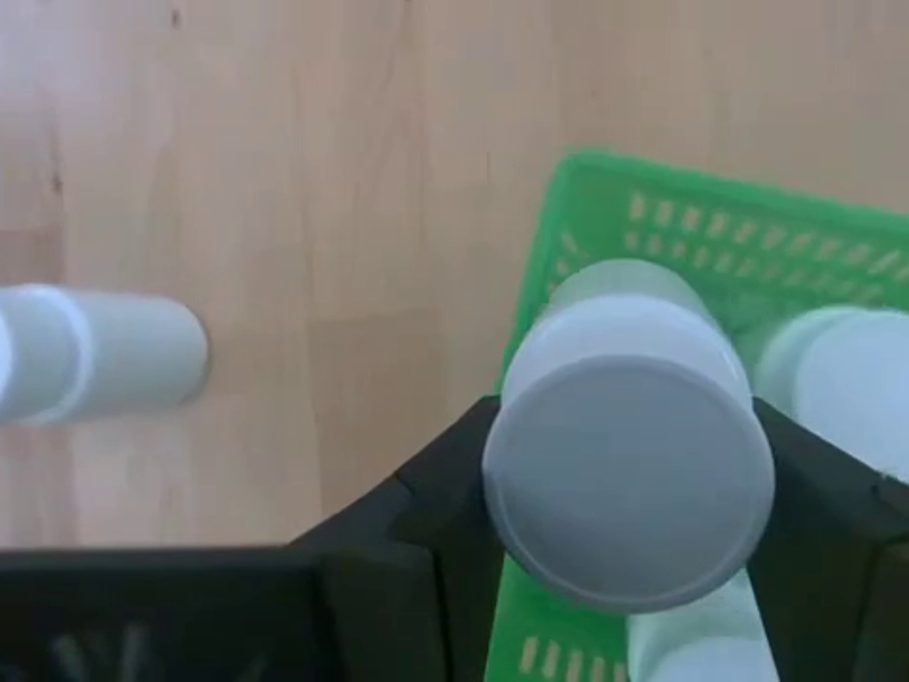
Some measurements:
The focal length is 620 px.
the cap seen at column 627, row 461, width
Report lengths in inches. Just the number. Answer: 1.5
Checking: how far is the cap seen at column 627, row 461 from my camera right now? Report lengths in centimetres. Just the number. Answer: 7.9
